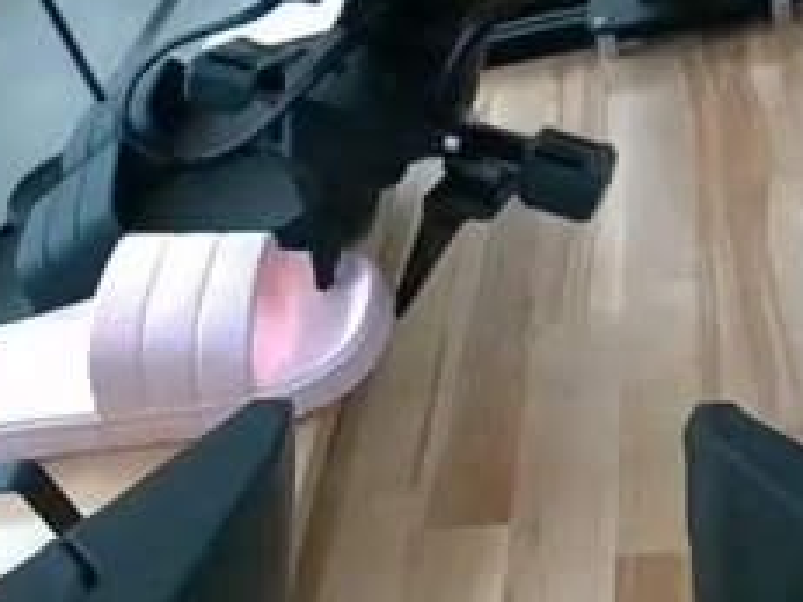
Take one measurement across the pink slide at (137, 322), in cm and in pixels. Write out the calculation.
Real size ≈ 9.4 cm
Edges: (127, 239), (152, 443)
Size in pixels = sqrt((152 - 127)^2 + (443 - 239)^2) = 206 px
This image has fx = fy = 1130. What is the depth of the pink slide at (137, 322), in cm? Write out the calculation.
Depth = focal length * real size / size in pixels = 1130 * 9.4 / 206 = 51.6 cm
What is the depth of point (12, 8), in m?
4.111
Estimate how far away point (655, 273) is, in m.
0.562
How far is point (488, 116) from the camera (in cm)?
73.3
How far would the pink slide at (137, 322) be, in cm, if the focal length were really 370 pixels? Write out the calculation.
Depth = focal length * real size / size in pixels = 370 * 9.4 / 206 = 16.9 cm
